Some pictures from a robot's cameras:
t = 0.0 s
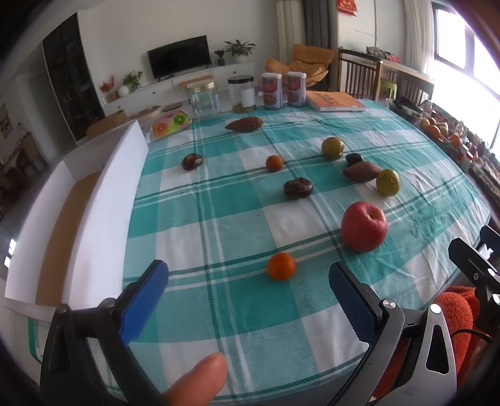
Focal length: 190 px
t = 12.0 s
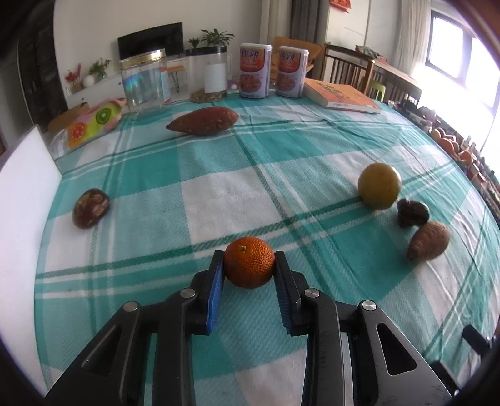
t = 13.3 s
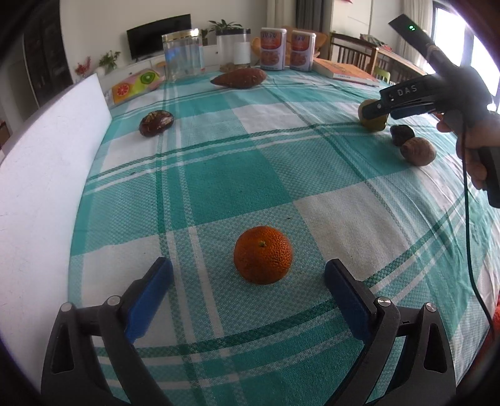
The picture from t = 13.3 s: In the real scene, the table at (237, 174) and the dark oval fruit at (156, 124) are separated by 13.1 centimeters, point to point.
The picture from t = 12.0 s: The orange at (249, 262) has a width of 2.8 centimeters.
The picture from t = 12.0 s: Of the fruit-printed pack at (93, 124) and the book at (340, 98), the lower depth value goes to the fruit-printed pack.
